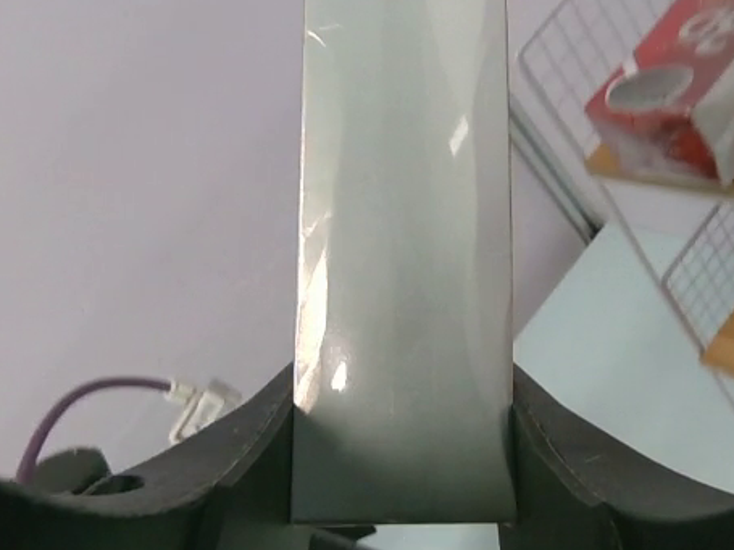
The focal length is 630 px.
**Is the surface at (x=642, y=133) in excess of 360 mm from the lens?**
No.

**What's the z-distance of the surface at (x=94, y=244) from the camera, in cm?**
Roughly 65.8 cm.

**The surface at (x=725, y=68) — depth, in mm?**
Roughly 220 mm.

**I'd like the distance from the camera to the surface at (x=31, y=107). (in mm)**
Roughly 606 mm.

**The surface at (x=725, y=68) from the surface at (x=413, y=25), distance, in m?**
Roughly 0.157 m.

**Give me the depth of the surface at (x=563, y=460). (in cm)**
Roughly 8.2 cm.

